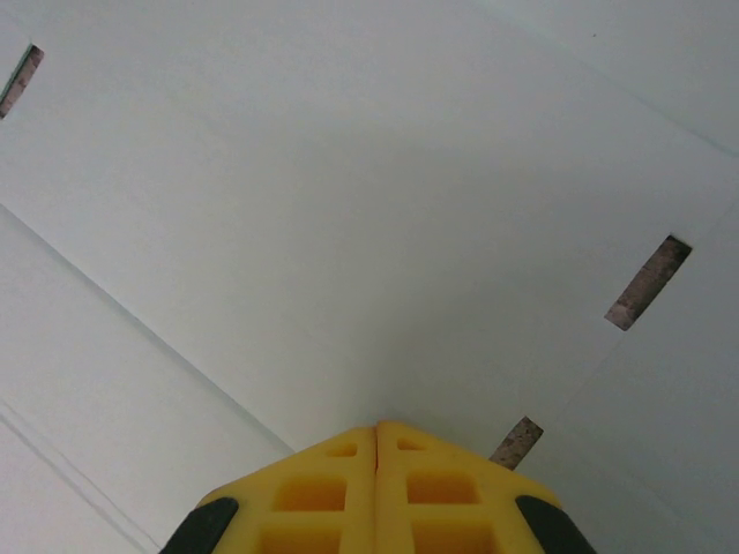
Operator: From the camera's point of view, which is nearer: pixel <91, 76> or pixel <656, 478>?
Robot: pixel <656, 478>
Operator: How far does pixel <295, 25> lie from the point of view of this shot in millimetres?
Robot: 100
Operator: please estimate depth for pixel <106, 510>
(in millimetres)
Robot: 107
